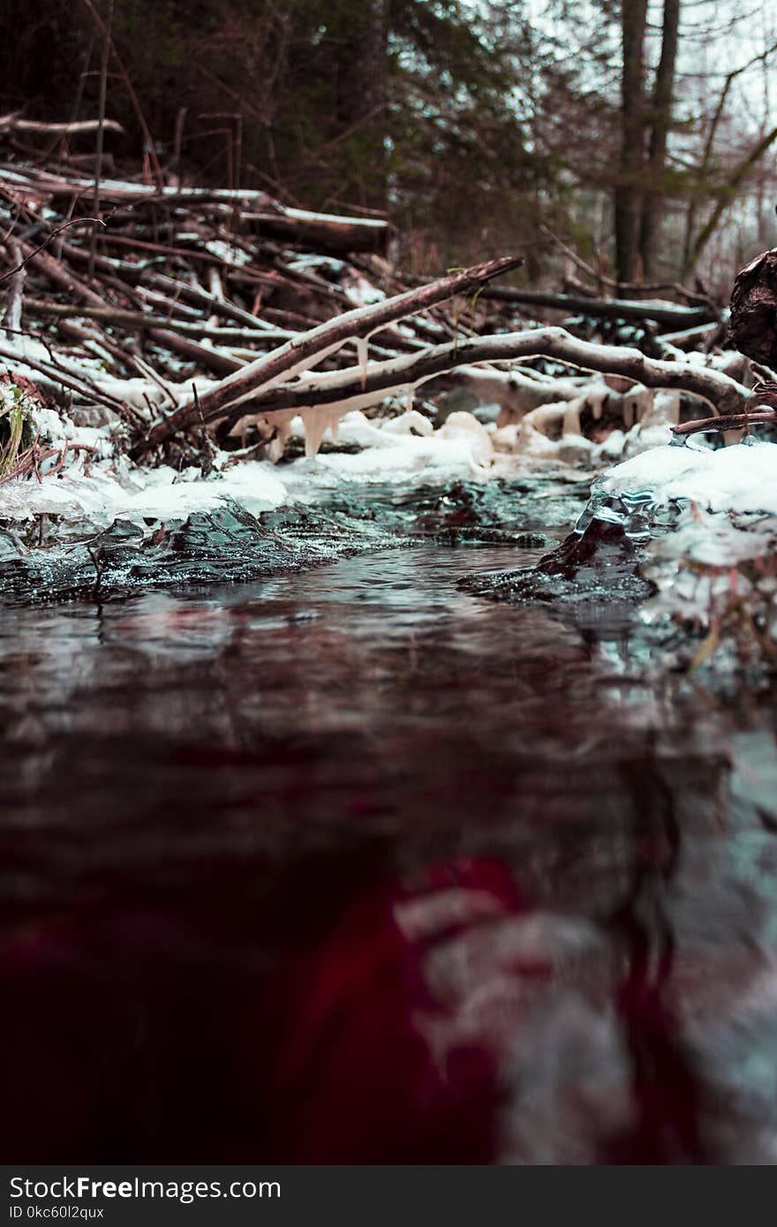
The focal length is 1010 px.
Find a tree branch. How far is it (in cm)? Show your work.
Position in the image: (318, 349)
Opposite edges: (131, 452), (521, 257)
Span in the image = √((521 − 131)² + (452 − 257)²) = 436 px
Physical span ≈ 118.6 cm
Distance = focal length × physical span / span in the image = 1010 × 118.6 / 436 = 274.7 cm
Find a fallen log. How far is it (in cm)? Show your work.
Position in the image: (497, 350)
Opposite edges: (203, 398), (744, 387)
Span in the image = √((744 − 203)² + (398 − 387)²) = 541 px
Physical span ≈ 151.7 cm
Distance = focal length × physical span / span in the image = 1010 × 151.7 / 541 = 283.2 cm
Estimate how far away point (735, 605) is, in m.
1.260
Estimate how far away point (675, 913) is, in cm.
99.4
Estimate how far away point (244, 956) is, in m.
0.967
